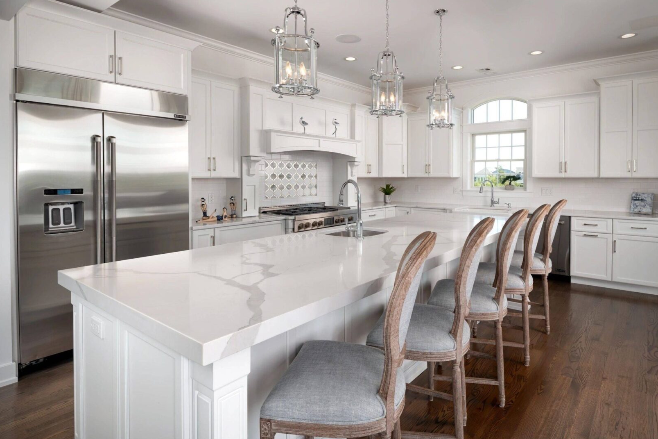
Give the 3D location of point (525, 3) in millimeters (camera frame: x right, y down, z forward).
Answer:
(1736, -1897, 3689)

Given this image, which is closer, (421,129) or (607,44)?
(607,44)

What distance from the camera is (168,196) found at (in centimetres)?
354

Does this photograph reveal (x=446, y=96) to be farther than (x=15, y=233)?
Yes

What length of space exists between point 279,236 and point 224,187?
2.17m

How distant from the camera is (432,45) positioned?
15.6 feet

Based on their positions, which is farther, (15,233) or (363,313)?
(15,233)

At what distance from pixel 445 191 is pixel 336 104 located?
2.39 m

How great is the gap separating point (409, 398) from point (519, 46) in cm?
420

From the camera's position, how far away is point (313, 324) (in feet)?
6.18

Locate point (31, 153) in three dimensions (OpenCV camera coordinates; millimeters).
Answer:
(-1994, -445, 2815)

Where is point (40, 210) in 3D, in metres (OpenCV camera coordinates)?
(-1.97, -0.06, 2.87)

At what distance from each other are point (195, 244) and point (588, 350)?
11.1 feet

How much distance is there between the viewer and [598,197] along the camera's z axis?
5.59m

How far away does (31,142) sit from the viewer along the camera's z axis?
281cm

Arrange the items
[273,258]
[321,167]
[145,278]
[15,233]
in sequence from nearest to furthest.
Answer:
[145,278] < [273,258] < [15,233] < [321,167]

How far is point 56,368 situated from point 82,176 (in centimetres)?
139

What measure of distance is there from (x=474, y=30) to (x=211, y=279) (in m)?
3.98

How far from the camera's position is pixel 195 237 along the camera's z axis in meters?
3.86

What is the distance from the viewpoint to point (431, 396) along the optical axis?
101 inches

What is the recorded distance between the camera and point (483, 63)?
5.55 meters

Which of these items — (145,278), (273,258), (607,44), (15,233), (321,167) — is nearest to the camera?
(145,278)

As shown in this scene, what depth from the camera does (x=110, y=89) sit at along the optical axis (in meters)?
3.18
